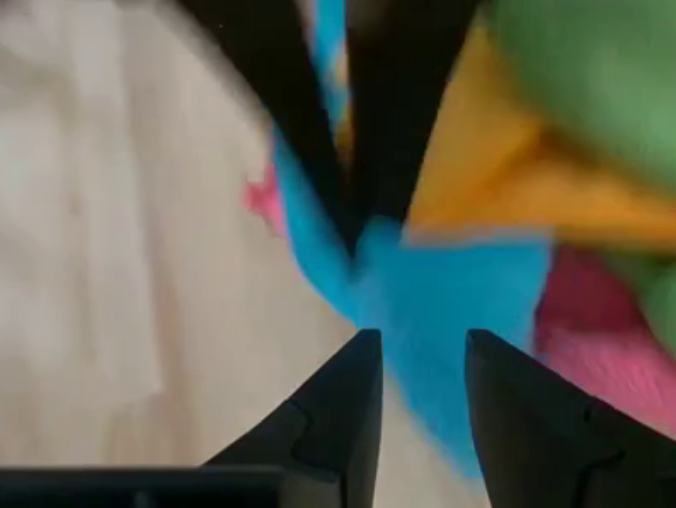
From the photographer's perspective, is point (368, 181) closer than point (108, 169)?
Yes

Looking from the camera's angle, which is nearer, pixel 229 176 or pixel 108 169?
pixel 229 176

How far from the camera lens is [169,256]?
0.32 meters

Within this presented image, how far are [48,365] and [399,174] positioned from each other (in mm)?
299

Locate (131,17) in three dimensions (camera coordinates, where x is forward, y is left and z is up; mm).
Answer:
(422, 153, 176)

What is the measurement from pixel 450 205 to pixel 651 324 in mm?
76

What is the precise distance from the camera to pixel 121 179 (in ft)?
1.19

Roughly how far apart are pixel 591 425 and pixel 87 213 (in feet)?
1.18

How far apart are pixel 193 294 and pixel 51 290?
0.378 feet

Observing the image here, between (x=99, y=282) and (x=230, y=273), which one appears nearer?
(x=230, y=273)

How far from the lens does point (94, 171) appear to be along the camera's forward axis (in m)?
0.38

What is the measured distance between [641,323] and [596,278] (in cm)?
2.1

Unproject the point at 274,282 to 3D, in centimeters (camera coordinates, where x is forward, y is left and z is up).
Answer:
(28.2, 3.1, -1.4)

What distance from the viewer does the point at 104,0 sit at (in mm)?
446

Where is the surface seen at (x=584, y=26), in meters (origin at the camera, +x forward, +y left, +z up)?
(0.153, -0.071, 0.066)

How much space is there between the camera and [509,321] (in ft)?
0.51

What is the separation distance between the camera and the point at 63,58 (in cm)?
44.3

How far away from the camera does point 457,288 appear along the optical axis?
0.16m

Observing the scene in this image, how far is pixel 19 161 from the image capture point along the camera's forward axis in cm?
42.3

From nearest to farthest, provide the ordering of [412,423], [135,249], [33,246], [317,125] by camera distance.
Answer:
1. [317,125]
2. [412,423]
3. [135,249]
4. [33,246]

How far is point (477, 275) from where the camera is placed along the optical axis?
15.7cm

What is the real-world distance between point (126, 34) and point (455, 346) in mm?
371

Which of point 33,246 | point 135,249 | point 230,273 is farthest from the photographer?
point 33,246
